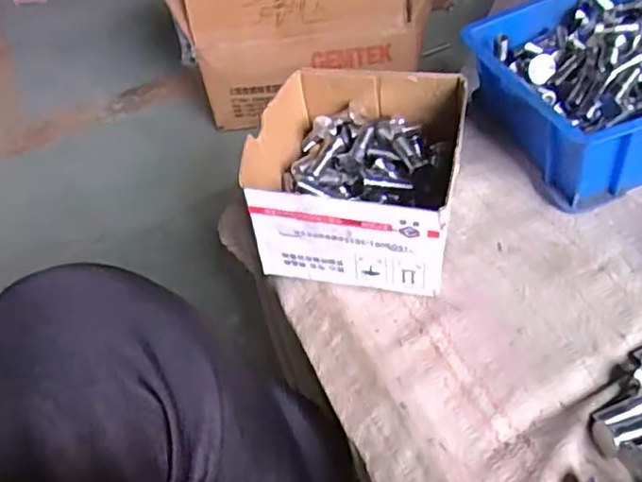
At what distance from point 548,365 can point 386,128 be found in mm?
213

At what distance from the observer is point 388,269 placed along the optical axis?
16.69 inches

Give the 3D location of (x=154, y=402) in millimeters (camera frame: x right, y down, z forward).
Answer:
(-77, 74, 292)

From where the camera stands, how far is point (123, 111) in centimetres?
124.3

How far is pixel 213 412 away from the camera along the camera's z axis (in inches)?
12.61

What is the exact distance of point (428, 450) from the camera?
35.8 centimetres

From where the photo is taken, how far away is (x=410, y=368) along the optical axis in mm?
398

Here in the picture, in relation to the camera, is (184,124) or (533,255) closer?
(533,255)

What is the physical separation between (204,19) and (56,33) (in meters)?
0.715

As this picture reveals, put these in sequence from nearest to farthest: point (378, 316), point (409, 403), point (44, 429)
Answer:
point (44, 429) → point (409, 403) → point (378, 316)

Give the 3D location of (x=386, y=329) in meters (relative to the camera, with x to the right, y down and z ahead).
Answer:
(0.044, 0.059, 0.421)

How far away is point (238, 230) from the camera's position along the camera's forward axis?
593 millimetres

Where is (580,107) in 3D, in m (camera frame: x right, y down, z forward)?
(0.182, -0.094, 0.446)

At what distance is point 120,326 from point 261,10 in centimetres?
81.6

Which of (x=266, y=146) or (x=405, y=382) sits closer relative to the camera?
(x=405, y=382)

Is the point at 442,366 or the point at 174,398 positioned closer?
the point at 174,398

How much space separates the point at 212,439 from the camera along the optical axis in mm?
324

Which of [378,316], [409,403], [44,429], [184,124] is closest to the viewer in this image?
[44,429]

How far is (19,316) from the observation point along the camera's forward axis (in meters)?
0.284

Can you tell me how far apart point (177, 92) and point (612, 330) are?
100.1 centimetres

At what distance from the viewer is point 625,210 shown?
467mm

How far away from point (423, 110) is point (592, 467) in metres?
0.279

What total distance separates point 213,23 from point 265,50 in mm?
94
